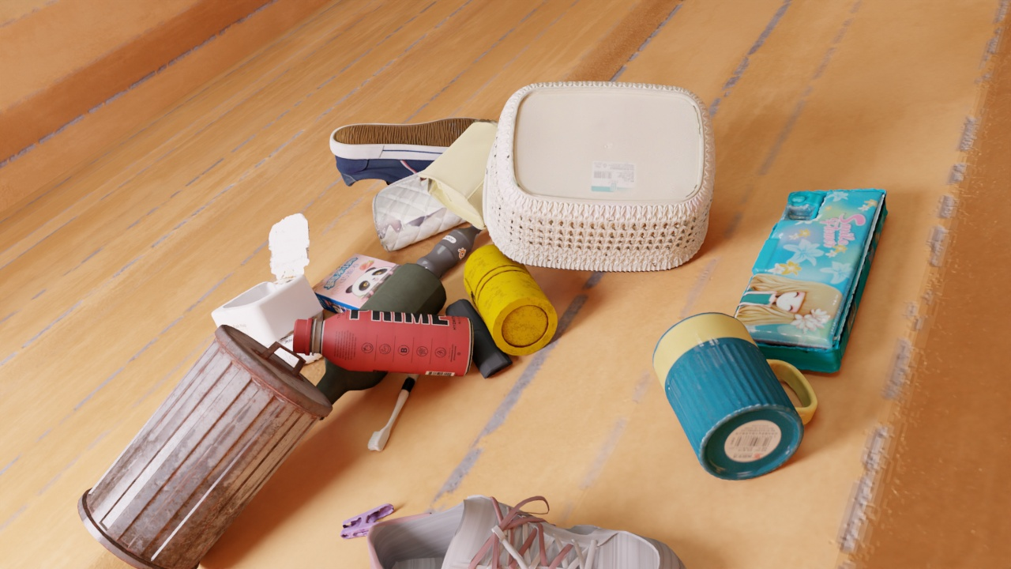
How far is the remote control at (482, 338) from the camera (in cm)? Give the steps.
Opposite edges: (452, 302), (499, 371)
True span across the view ~ 9.0 cm
Apparent span = sqrt((499 - 452)**2 + (371 - 302)**2) = 83 px
Focal length ~ 720 px
Distance from the camera = focal length * true span / apparent span = 720 * 9.0 / 83 = 78.1 cm
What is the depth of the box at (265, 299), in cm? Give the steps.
Opposite edges: (299, 213), (219, 326)
True span across the view ~ 17.8 cm
Apparent span = sqrt((299 - 219)**2 + (326 - 213)**2) = 138 px
Distance from the camera = focal length * true span / apparent span = 720 * 17.8 / 138 = 92.9 cm
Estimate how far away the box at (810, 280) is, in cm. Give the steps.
Opposite edges: (853, 189), (799, 369)
True span across the view ~ 17.2 cm
Apparent span = sqrt((853 - 799)**2 + (369 - 189)**2) = 188 px
Distance from the camera = focal length * true span / apparent span = 720 * 17.2 / 188 = 65.9 cm
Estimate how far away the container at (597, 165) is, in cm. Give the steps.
Opposite edges: (484, 176), (715, 176)
True span across the view ~ 23.7 cm
Apparent span = 715 - 484 = 231 px
Distance from the camera = focal length * true span / apparent span = 720 * 23.7 / 231 = 73.9 cm
